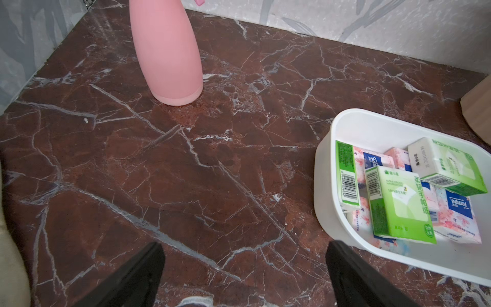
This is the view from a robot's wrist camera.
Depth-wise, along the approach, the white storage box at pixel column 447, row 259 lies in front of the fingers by 0.080 m.
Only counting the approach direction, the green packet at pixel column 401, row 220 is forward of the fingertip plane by 0.070 m.
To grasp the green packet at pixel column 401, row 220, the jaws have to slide right.
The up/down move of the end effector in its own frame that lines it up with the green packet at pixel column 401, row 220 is 0.054 m down.
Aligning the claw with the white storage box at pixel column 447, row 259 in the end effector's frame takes 0.268 m right and 0.132 m down.
